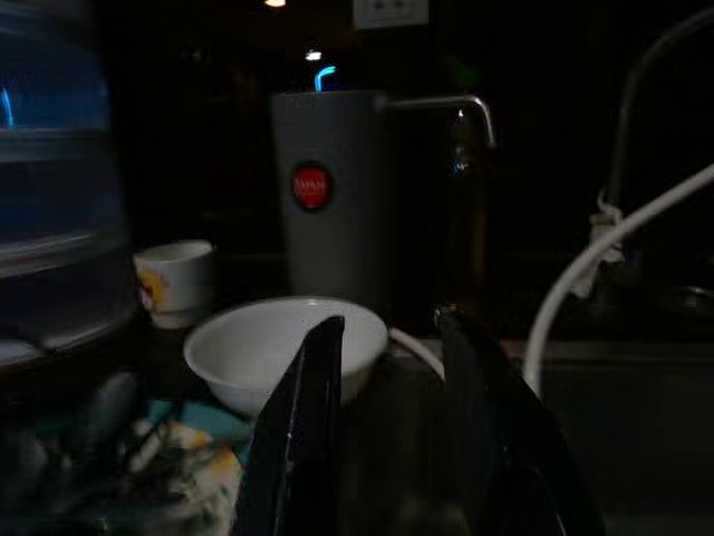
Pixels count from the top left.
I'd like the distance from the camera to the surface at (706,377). 0.428 m or so.
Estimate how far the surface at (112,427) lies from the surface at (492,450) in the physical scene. Around 0.298 m, point to point.
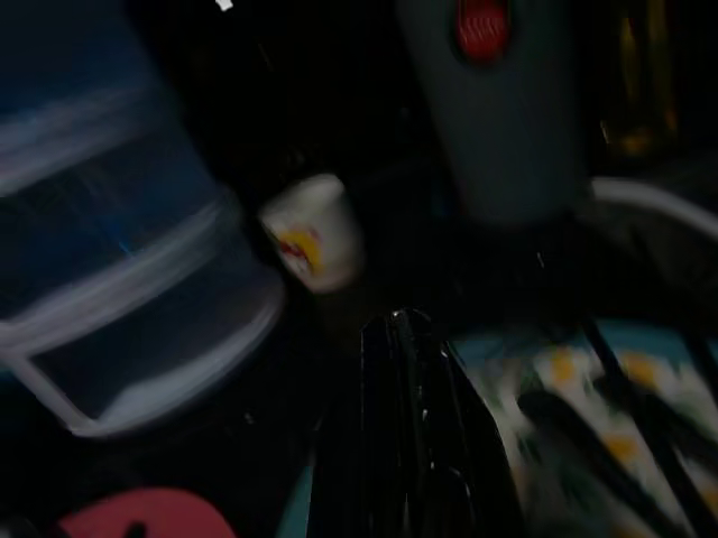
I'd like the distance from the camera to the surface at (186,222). 0.363 m or so.
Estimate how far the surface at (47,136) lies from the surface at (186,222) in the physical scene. Around 0.110 m, point to point.
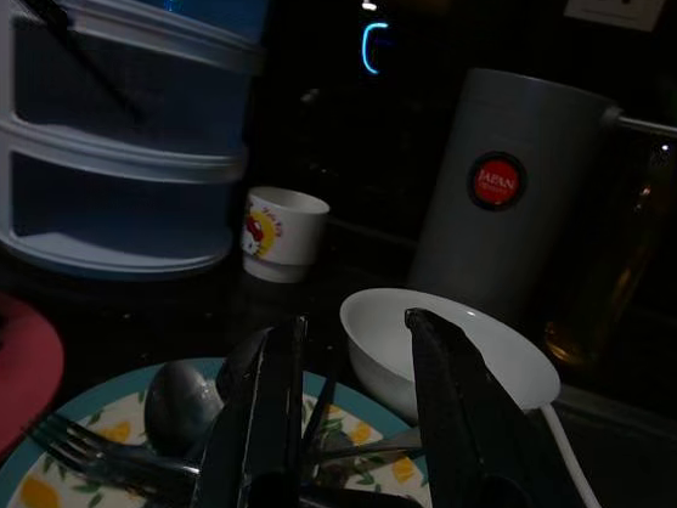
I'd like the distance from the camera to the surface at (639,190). 0.449 m or so.
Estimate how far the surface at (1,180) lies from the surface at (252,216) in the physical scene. Around 0.208 m, point to point.
